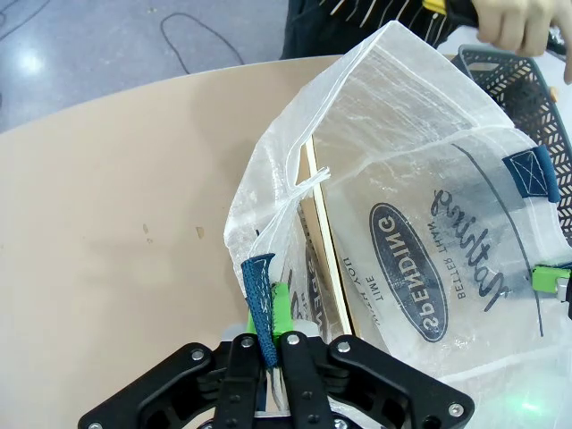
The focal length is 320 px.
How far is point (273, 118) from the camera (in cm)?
37.0
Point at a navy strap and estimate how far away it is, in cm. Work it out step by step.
Location: (255, 267)
Edges: (257, 257), (260, 347)
Span in the image = √((260 - 257)² + (347 - 257)²) = 90 px
Actual span ≈ 3.4 cm
Distance from the camera = focal length · actual span / span in the image = 320 · 3.4 / 90 = 12.1 cm
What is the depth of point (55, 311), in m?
0.281
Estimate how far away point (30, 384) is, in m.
0.255
